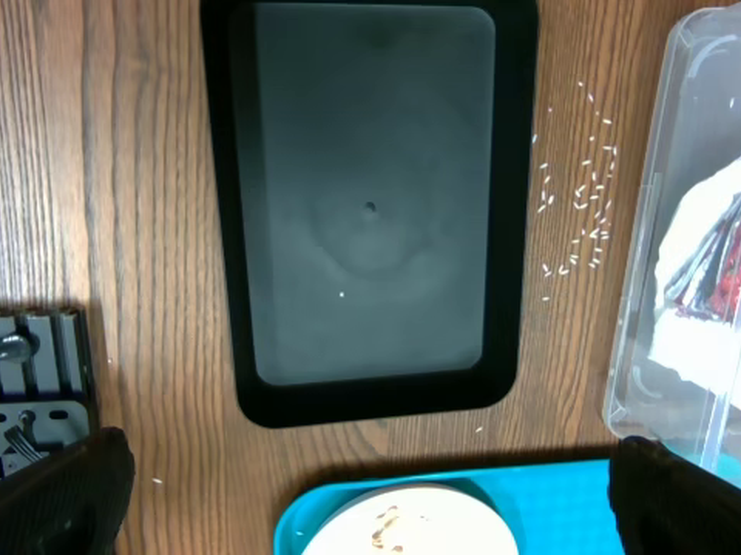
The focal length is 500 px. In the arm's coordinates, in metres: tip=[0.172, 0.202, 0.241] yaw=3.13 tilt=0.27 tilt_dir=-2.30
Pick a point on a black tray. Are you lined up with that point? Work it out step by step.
Black tray: at (369, 93)
Spot straight below the gripper: (305, 235)
Error right in the picture ≈ 0.042 m
Error up in the picture ≈ 0.089 m
Picture right, in the arm's axes = (cos(yaw), sin(yaw)) = (cos(3.13), sin(3.13)) = (-1.000, 0.012)
Picture up, in the arm's axes = (-sin(yaw), cos(yaw)) = (-0.012, -1.000)
Move = error right × picture right + error up × picture up = 0.042 × (-1.000, 0.012) + 0.089 × (-0.012, -1.000) = (-0.043, -0.088) m
Goal = tip + move = (0.172, 0.202) + (-0.043, -0.088) = (0.129, 0.114) m
Length of the move = √((-0.043)² + (-0.088)²) = 0.098 m
Lined up (within 0.02 m)? 0.098 ≥ 0.02, so no
